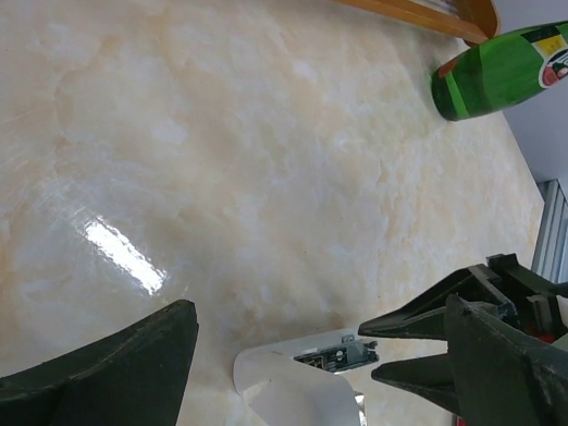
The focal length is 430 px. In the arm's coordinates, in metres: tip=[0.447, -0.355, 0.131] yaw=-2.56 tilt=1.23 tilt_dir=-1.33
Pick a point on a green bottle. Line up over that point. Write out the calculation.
Green bottle: at (519, 63)
Going straight down, the gripper lands at: (183, 324)
Error right in the image ≈ 0.263 m
Error up in the image ≈ 0.241 m
Image right, in the arm's axes = (cos(yaw), sin(yaw)) = (cos(-2.56), sin(-2.56)) = (-0.836, -0.549)
Image up, in the arm's axes = (-sin(yaw), cos(yaw)) = (0.549, -0.836)
Move = error right * image right + error up * image up = 0.263 * (-0.836, -0.549) + 0.241 * (0.549, -0.836) = (-0.088, -0.346) m
Target = tip + move = (0.447, -0.355) + (-0.088, -0.346) = (0.359, -0.701) m
Length of the move = sqrt((-0.088)^2 + (-0.346)^2) = 0.357 m
Lined up before moving (within 0.02 m)? 0.357 >= 0.02, so no
